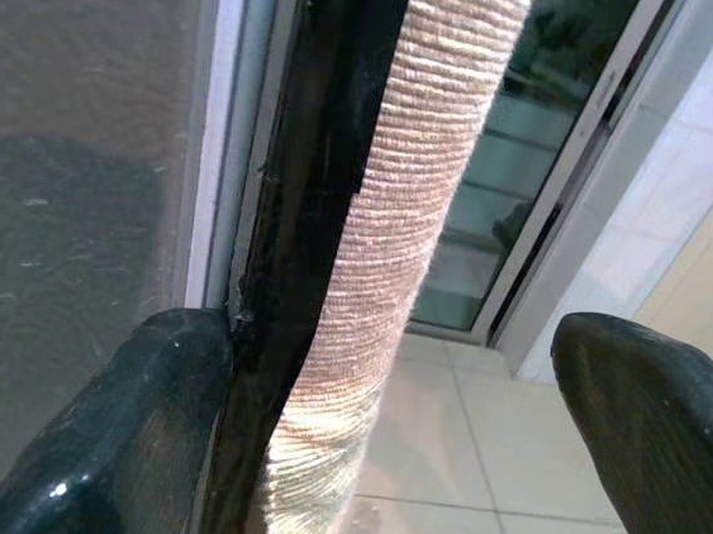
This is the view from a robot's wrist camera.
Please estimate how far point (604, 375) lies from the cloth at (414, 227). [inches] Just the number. 1.6
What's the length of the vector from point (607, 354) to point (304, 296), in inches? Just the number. 2.0
